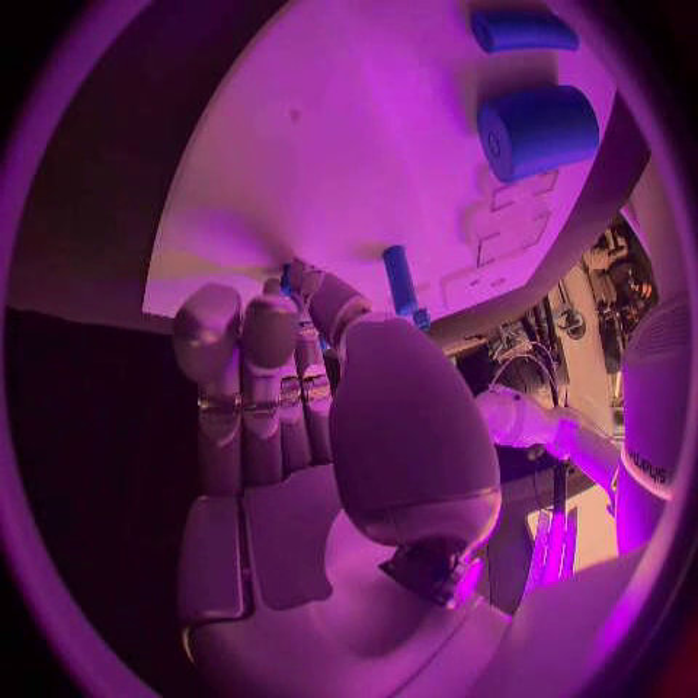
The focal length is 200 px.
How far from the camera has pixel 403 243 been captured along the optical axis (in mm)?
138

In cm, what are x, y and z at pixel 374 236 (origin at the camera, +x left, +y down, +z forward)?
(-2.1, -6.2, 12.6)

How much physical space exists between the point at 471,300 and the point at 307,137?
31.5 cm

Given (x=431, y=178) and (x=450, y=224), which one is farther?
(x=450, y=224)

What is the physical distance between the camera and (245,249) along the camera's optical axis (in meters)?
0.108

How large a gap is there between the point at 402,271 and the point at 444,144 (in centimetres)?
6.6

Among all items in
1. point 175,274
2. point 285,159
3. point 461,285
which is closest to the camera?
point 285,159

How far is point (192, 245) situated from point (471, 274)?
259 millimetres

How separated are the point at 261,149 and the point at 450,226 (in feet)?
0.433

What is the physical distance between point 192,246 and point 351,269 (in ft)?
0.380

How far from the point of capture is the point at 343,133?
0.063 metres

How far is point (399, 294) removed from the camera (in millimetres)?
119

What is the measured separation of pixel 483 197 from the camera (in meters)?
0.097

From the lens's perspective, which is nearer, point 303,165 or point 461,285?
point 303,165

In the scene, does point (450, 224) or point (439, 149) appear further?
point (450, 224)

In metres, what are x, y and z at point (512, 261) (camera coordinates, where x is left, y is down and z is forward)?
(-0.203, -0.084, 0.175)

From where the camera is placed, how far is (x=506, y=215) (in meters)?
0.099

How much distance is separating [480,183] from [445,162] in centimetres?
3.4

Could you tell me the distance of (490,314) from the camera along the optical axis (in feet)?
1.349

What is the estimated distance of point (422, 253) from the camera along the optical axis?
15.3 cm

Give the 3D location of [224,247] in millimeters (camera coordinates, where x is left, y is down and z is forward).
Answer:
(73, -49, 101)

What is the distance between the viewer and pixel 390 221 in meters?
0.116

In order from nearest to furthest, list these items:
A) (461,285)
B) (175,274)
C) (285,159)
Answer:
(285,159), (175,274), (461,285)
